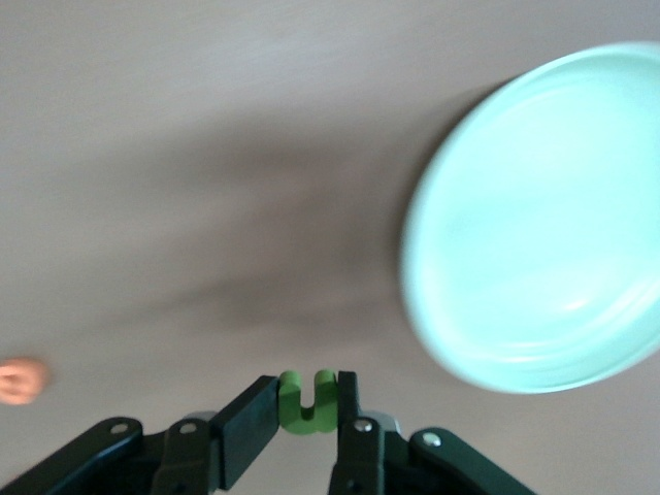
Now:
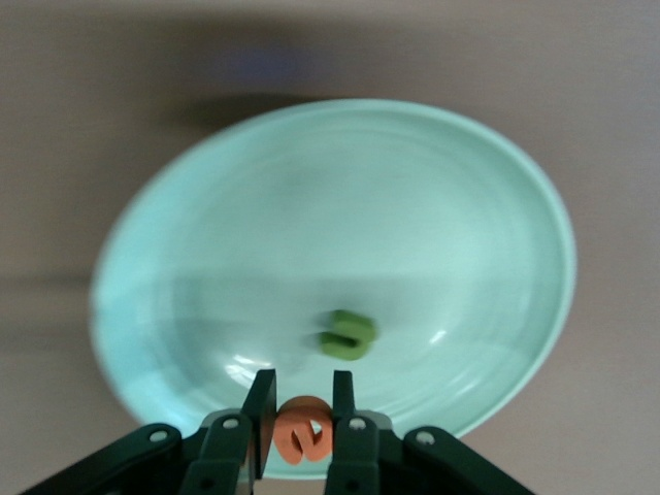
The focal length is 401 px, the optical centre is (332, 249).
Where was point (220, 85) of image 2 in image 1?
[434, 95]
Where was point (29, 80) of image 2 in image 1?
[324, 133]
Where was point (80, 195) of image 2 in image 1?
[356, 200]
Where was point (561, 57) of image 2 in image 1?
out of view
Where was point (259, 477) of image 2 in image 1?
on the gripper
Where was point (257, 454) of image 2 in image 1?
on the gripper
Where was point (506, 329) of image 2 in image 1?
out of view
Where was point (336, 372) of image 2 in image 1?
on the gripper
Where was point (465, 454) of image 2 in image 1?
on the gripper
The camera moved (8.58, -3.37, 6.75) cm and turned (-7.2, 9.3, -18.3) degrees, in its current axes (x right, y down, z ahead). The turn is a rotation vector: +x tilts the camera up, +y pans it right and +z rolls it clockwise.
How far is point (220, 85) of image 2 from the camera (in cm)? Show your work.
In image 1: (434, 95)
Lens distortion: small
With the camera's turn undone = (434, 95) rotated by (7.2, -9.3, 18.3) degrees = (423, 73)
Parallax in x = 423 - 220 = 203 px
Pixels from centre = 423 - 332 = 91 px
Depth = (focal length · move right - pixels from centre · move ahead) / parallax = (401 · 8.58 - 91 · 6.75) / 203 = (3440.58 - 614.25) / 203 = 2826.33 / 203 = 13.9 cm
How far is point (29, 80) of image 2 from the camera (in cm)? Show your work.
In image 1: (324, 133)
Lens distortion: small
With the camera's turn undone = (324, 133) rotated by (7.2, -9.3, 18.3) degrees = (305, 68)
Parallax in x = 305 - 29 = 276 px
Pixels from centre = 305 - 332 = -27 px
Depth = (focal length · move right - pixels from centre · move ahead) / parallax = (401 · 8.58 - (-27) · 6.75) / 276 = (3440.58 - (-182.25)) / 276 = 3622.83 / 276 = 13.1 cm
